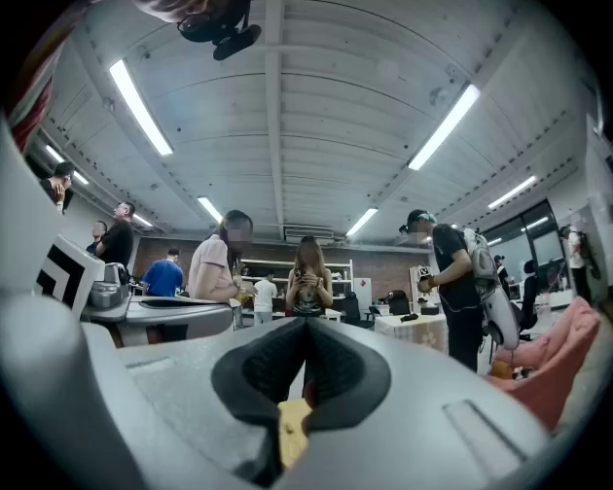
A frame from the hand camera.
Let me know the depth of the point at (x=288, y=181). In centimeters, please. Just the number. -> 227
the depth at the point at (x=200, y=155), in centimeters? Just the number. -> 161
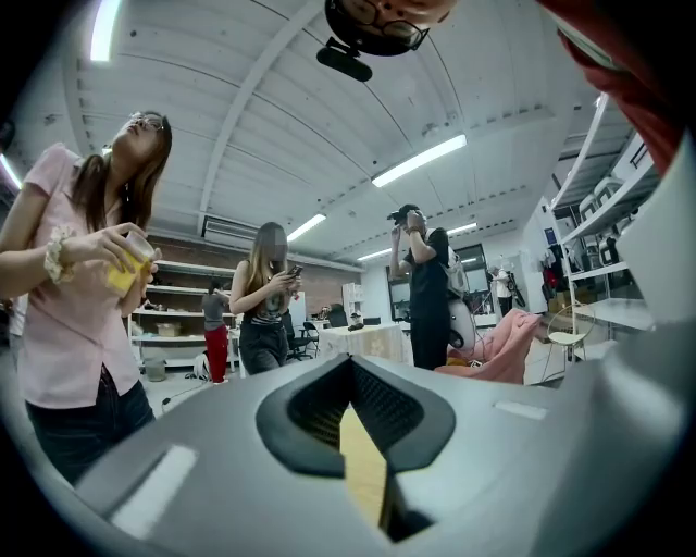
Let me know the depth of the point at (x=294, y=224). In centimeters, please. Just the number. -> 329
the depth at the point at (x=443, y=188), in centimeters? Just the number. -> 239
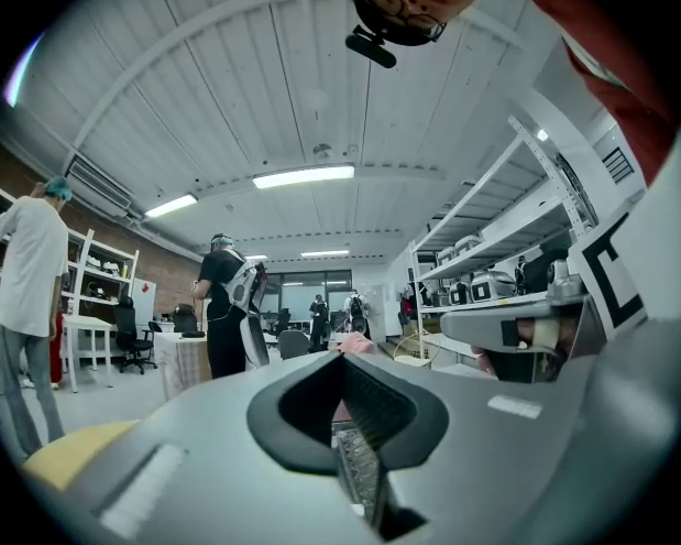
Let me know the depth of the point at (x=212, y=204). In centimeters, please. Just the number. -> 226
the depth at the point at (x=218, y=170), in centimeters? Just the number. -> 166
